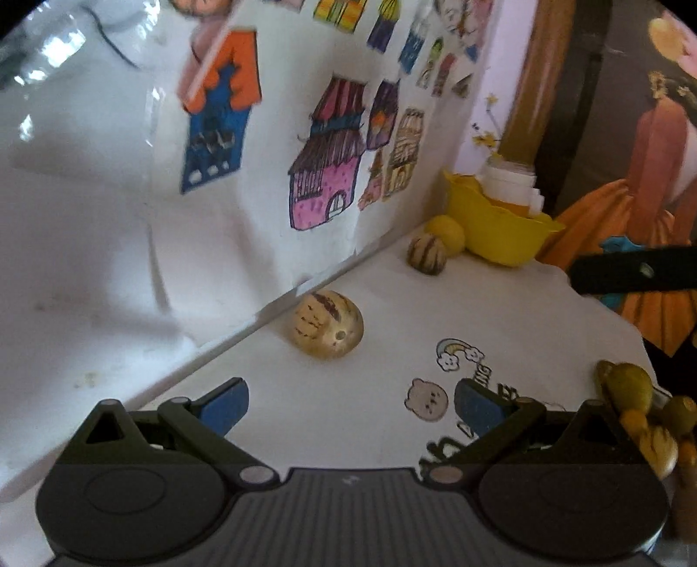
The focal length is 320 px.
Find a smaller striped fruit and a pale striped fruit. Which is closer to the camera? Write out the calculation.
Smaller striped fruit: at (427, 254), depth ≈ 37.5 cm
Pale striped fruit: at (326, 325), depth ≈ 21.2 cm
Compare the depths: 21.2 < 37.5
Closer: pale striped fruit
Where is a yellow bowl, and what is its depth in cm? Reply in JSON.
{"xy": [501, 231], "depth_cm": 41.6}
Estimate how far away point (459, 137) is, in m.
0.476
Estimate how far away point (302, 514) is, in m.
0.046
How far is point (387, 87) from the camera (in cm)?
21.6
